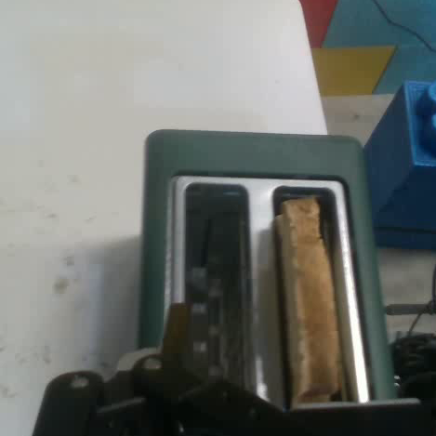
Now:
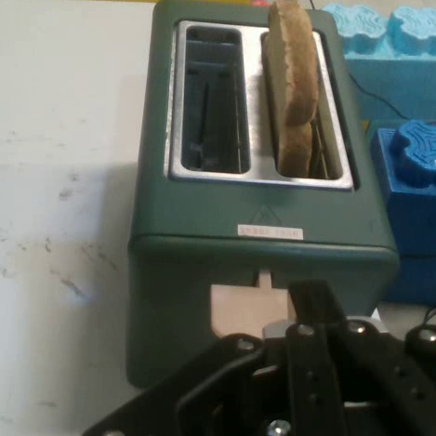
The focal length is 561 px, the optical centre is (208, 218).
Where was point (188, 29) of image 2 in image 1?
[187, 186]
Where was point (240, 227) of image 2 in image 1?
out of view
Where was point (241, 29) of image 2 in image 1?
[249, 185]
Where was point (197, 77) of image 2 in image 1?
[198, 215]
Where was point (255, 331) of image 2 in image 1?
out of view
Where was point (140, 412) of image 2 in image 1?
on the gripper
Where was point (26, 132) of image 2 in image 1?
[13, 199]
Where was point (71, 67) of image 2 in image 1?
[58, 98]
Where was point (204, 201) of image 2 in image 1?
out of view
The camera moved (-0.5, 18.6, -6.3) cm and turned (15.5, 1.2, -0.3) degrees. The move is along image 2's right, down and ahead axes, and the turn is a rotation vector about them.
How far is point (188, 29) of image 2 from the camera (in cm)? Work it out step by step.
Same point in image 1: (187, 186)
Lens distortion: small
Corrected for the turn = (187, 186) rotated by (-15.5, -1.2, 0.3) degrees = (174, 340)
Shift in y = 340 - 29 = 311 px
Pixels from centre = 340 - 218 = 122 px
Depth = (focal length * move down - pixels from centre * move ahead) / shift = (561 * 18.6 - 122 * (-6.3)) / 311 = (10434.6 - (-768.6)) / 311 = 11203.2 / 311 = 36.0 cm
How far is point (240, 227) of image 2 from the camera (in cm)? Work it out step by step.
Same point in image 1: out of view, so can't triangulate
Depth: about 25.9 cm
